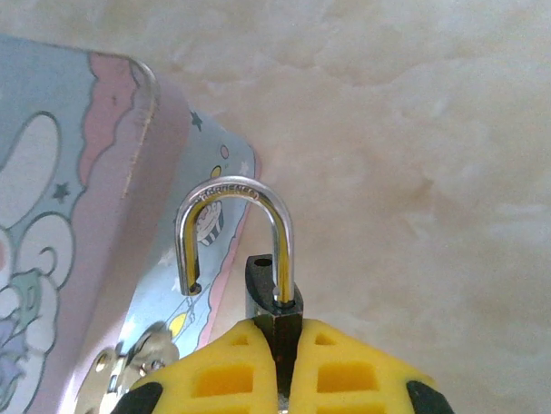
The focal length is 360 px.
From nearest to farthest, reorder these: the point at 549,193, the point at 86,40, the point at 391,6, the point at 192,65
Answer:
the point at 549,193 → the point at 391,6 → the point at 192,65 → the point at 86,40

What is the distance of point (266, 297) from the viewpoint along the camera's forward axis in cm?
8.7

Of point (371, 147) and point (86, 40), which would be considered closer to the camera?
point (371, 147)

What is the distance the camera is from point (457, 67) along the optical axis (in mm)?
135

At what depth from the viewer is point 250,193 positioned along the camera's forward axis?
0.079 meters

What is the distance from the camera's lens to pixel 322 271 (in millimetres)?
143

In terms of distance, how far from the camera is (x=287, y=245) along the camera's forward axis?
81 mm

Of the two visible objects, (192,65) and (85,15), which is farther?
(85,15)

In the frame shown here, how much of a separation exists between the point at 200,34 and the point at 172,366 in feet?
0.524

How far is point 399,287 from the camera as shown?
0.133 metres

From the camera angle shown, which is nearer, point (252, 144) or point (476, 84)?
point (476, 84)

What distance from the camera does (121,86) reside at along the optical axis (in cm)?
8.4

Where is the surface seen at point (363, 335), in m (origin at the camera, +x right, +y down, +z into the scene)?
(0.033, 0.049, 0.135)

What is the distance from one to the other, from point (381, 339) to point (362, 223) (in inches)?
1.72

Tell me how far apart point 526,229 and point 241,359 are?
0.108 meters

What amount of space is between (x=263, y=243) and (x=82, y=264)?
0.265 feet

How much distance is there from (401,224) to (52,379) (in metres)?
0.118

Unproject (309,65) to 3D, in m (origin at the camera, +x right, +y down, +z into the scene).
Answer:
(0.015, -0.061, 0.155)

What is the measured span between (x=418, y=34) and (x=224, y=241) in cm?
11.2

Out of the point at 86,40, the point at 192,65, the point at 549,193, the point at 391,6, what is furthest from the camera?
the point at 86,40

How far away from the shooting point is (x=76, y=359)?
80 millimetres

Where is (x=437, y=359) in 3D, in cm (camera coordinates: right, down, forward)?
(5.7, 5.4, 12.6)

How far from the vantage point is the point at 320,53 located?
6.07 inches
